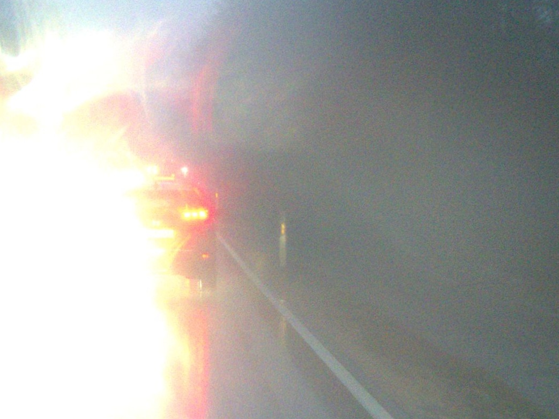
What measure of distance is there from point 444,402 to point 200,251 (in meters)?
11.6

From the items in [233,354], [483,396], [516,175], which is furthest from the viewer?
[516,175]

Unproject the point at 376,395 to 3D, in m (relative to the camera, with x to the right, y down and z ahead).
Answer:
(0.74, 1.40, 14.01)

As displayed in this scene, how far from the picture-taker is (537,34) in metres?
38.0

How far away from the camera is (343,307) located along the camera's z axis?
24.3m

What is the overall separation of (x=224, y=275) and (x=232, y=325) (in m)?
0.71

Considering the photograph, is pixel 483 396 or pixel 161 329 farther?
pixel 161 329

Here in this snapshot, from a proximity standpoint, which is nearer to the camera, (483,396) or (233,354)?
(483,396)

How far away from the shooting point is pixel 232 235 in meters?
25.0

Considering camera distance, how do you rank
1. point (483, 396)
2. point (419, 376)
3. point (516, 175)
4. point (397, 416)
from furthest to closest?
point (516, 175) > point (419, 376) > point (483, 396) > point (397, 416)

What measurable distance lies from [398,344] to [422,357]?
339 mm

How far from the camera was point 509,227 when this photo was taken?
4288cm

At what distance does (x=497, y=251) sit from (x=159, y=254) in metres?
19.0

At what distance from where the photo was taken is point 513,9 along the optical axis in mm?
38347

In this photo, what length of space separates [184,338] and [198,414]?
1049 millimetres

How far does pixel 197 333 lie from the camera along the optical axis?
24925 millimetres

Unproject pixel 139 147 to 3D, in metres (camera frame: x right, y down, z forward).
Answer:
(-1.89, -0.84, 24.80)

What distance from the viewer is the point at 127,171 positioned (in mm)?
24971

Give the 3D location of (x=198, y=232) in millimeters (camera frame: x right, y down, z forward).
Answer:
(-1115, 314, 25037)

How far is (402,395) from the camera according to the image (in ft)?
46.7

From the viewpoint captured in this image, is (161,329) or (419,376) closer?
(419,376)

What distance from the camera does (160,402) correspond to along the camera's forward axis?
81.6 ft

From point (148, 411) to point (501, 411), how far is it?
1260 centimetres
